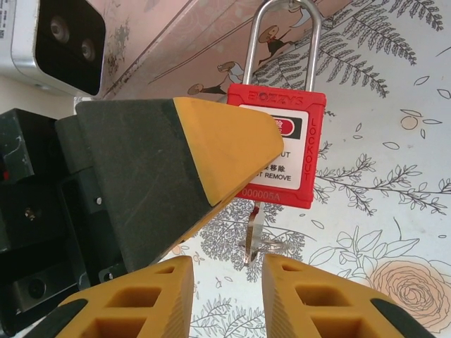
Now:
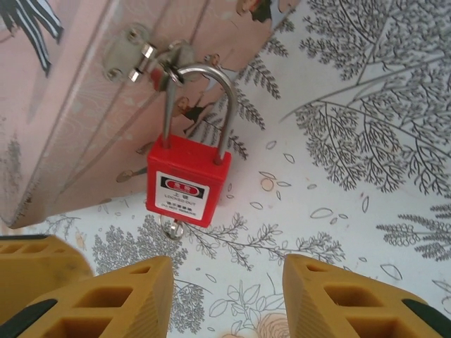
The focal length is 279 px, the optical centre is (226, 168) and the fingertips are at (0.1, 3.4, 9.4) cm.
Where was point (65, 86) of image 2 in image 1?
out of view
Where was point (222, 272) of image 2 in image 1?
[333, 218]
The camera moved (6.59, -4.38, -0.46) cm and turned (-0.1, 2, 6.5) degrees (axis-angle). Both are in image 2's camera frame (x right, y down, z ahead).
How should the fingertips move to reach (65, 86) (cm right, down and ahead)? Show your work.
Same point in image 1: out of view, so can't triangulate
Depth ~ 10.2 cm
Right of the camera = (x - centre x) * depth / focal length = (65 - 226) * 10.2 / 279 = -5.9 cm
Down from the camera = (y - centre y) * depth / focal length = (86 - 168) * 10.2 / 279 = -3.0 cm
From the fingertips = (right, down, depth) - fingertips = (-5.9, -3.0, 10.2) - (0.1, 3.4, 9.4) = (-6.0, -6.4, 0.8) cm
If I closed now, would that point be between the fingertips? no
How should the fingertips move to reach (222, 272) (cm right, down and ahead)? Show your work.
Same point in image 1: (333, 218)
Lens distortion: small
Without the rotation = (333, 218) rotated by (0.1, -2, -6.5) degrees = (327, 205)
Shift in x = 327 - 222 = 105 px
Pixels from centre = 327 - 226 = 101 px
Depth = (focal length * move right - pixels from centre * move ahead) / shift = (279 * 6.59 - 101 * (-0.46)) / 105 = (1838.61 - (-46.46)) / 105 = 1885.07 / 105 = 18.0 cm
Right of the camera = (x - centre x) * depth / focal length = (222 - 226) * 18.0 / 279 = -0.3 cm
Down from the camera = (y - centre y) * depth / focal length = (272 - 168) * 18.0 / 279 = 6.7 cm
From the fingertips = (right, down, depth) - fingertips = (-0.3, 6.7, 18.0) - (0.1, 3.4, 9.4) = (-0.4, 3.3, 8.6) cm
If I closed now, would that point be between the fingertips? no
